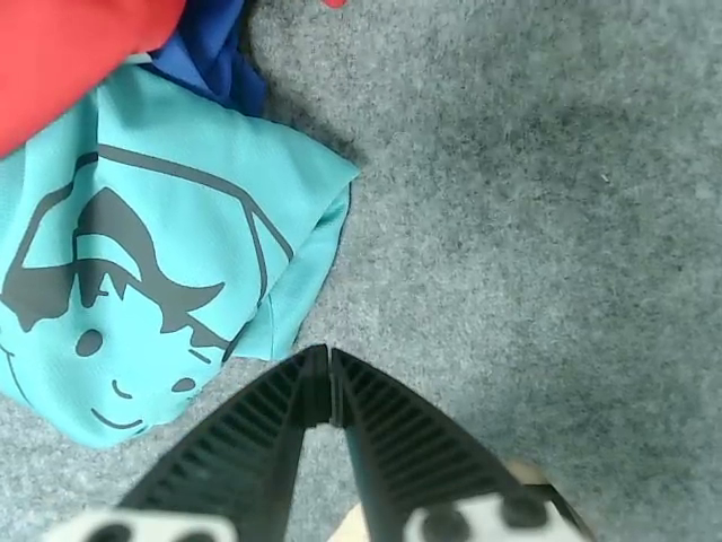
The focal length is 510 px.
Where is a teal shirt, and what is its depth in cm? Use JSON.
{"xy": [172, 223], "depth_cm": 17.5}
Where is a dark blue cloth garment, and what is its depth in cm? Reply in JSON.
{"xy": [199, 59], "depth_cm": 18.5}
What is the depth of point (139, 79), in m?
0.175
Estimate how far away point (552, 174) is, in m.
0.216
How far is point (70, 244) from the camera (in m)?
0.182
